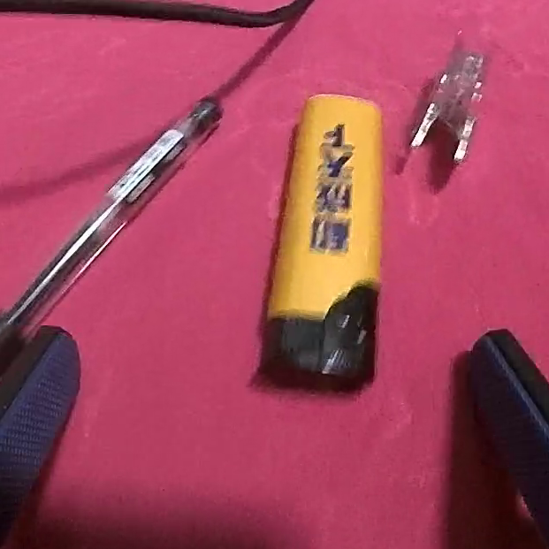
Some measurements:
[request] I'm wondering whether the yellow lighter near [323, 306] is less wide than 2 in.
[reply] Yes.
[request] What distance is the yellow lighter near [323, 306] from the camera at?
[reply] 4.5 in.
